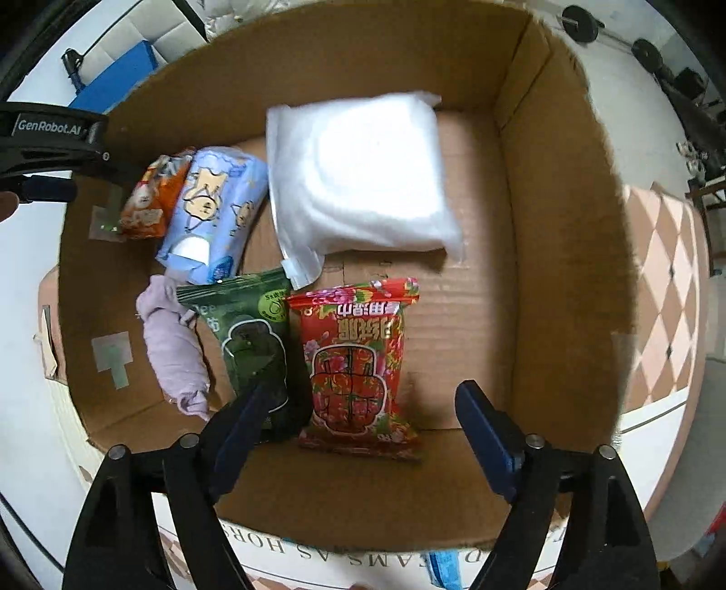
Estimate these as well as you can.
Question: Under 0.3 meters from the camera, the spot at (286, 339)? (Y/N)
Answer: Y.

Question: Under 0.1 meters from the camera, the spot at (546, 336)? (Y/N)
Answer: N.

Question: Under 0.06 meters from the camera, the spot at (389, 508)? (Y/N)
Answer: N.

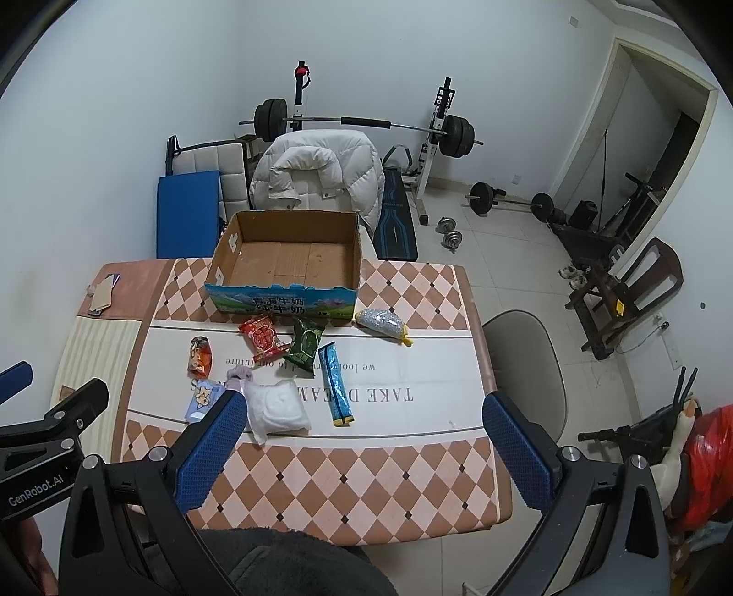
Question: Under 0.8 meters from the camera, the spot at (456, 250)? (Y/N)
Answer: N.

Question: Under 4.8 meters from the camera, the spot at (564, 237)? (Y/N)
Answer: Y.

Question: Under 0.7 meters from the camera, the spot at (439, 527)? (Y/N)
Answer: Y.

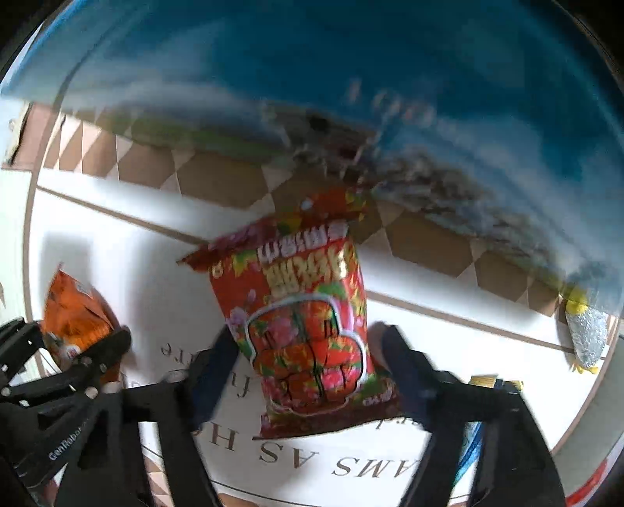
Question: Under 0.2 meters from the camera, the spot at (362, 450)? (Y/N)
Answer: Y.

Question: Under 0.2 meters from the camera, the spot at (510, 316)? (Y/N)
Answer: Y.

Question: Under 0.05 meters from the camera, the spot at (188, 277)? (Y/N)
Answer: N.

